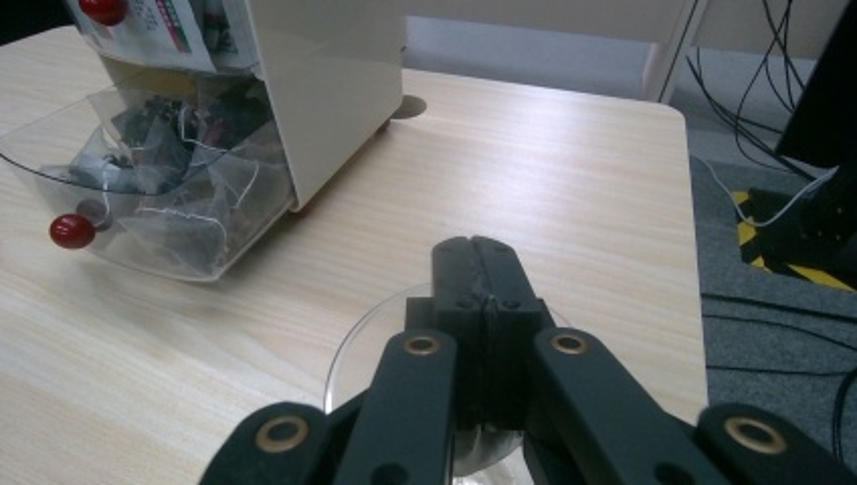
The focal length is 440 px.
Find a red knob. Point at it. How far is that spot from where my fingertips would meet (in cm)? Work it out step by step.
Where the fingertips would meet: pixel (462, 267), depth ≈ 11.2 cm
Red knob: pixel (73, 229), depth ≈ 20.6 cm
Forward = object depth - fingertip depth = 20.6 - 11.2 = 9.4 cm
Right of the fingertips ≈ -17.6 cm
Down from the fingertips ≈ -1.3 cm
Distance = √(forward² + right² + down²) = √(9.4² + (-17.6)² + (-1.3)²) = 20.0 cm
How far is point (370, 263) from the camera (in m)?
0.27
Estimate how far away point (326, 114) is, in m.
0.28
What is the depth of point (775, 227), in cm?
124.8
